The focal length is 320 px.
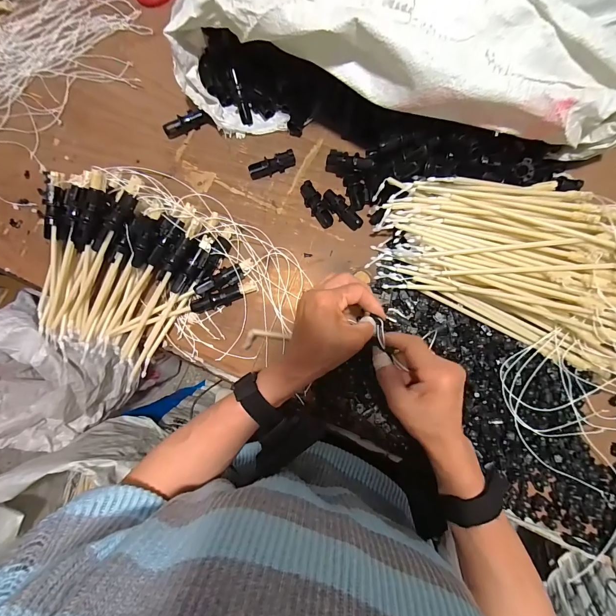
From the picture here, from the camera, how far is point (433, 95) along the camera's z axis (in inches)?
12.55

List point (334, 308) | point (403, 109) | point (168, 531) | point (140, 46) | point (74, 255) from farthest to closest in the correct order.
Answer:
1. point (140, 46)
2. point (74, 255)
3. point (403, 109)
4. point (334, 308)
5. point (168, 531)

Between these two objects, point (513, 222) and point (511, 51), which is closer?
point (511, 51)

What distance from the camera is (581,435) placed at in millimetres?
380

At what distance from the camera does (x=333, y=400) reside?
0.408 metres

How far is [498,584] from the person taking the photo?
0.271 m

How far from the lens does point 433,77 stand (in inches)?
11.99

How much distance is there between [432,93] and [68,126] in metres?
0.530

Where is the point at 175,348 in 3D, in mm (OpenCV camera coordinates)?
(-174, 52, 426)

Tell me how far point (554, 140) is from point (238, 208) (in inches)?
15.56

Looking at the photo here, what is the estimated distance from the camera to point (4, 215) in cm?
47.7

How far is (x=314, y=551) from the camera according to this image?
206mm

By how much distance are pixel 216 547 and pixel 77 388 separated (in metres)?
0.585

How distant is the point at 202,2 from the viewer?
13.80 inches

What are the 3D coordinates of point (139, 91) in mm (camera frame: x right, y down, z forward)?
(-257, -332, 493)

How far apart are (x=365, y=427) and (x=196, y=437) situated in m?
0.204

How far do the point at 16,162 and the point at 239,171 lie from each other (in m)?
0.336

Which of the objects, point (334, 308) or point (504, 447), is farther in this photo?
point (504, 447)

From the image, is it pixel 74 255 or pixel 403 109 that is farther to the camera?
pixel 74 255

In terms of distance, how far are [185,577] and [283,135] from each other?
0.508 metres

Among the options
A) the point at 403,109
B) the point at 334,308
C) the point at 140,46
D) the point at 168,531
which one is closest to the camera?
the point at 168,531

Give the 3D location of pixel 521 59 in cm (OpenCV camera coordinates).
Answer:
(21.3, -24.8, 31.7)

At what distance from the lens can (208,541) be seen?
0.197 meters
